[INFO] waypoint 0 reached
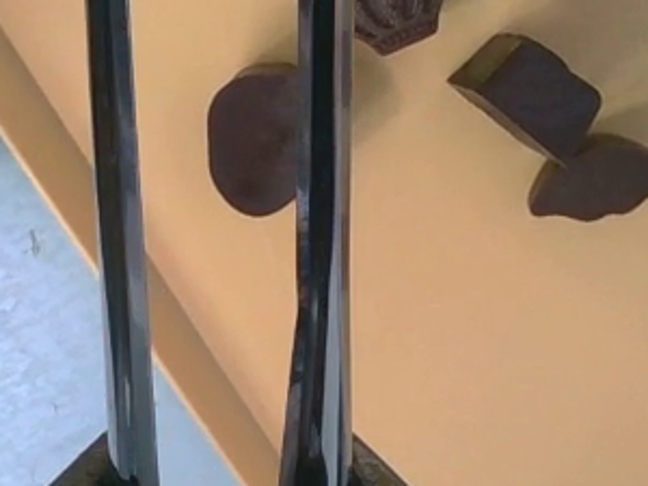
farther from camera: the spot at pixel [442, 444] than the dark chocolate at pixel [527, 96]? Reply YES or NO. YES
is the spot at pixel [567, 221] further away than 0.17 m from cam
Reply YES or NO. YES
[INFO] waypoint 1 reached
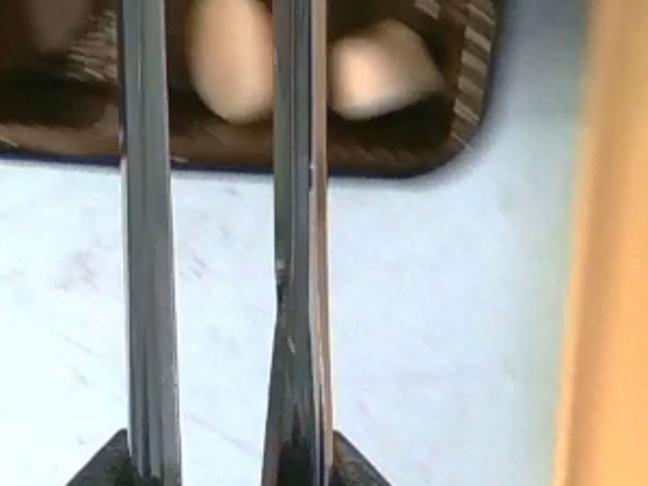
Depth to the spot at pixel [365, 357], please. 0.312 m
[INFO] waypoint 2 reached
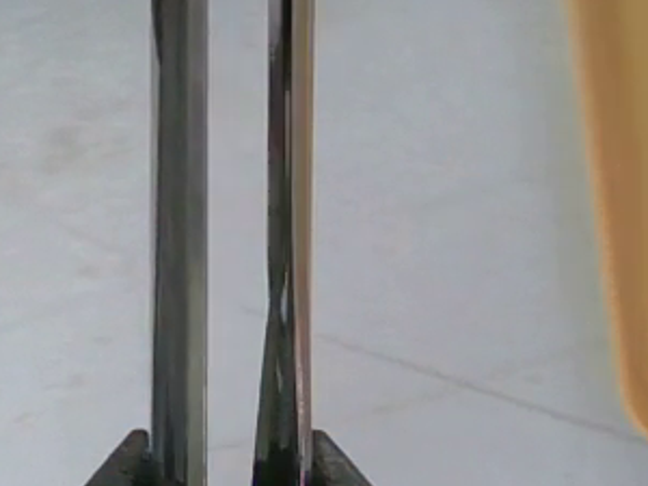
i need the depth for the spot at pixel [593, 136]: 0.288 m
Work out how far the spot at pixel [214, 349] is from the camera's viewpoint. 0.312 m
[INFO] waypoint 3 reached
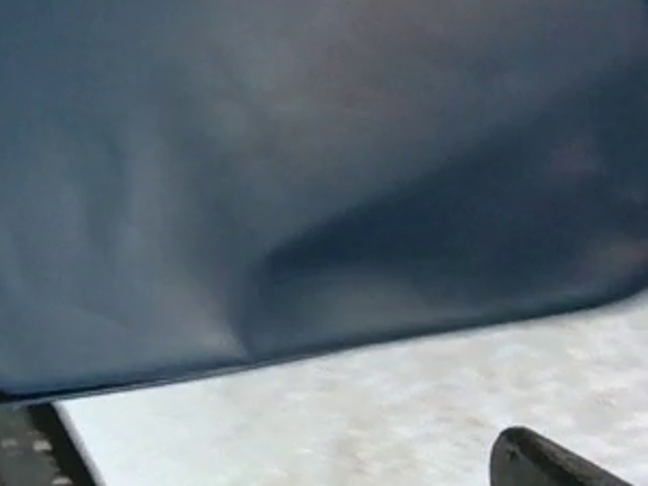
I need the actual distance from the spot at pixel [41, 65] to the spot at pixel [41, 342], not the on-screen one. 0.060 m
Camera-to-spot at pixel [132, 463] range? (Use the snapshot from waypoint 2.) 0.123 m
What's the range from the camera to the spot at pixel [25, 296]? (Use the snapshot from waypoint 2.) 0.305 m
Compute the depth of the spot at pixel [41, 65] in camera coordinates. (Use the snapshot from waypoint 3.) 0.169 m
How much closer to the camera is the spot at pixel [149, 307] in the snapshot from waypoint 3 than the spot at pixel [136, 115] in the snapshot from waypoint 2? 0.114 m
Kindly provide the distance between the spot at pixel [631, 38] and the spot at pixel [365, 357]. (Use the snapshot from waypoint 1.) 0.125 m
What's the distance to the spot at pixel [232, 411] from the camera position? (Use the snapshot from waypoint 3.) 0.256 m
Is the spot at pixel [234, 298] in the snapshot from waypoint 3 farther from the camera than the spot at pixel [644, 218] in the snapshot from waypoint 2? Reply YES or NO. NO
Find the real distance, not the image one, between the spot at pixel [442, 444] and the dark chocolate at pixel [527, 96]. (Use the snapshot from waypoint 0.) 0.112 m
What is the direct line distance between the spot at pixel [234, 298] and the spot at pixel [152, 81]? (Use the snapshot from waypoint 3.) 0.040 m
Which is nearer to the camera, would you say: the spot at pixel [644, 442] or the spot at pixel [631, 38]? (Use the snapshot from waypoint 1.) the spot at pixel [631, 38]
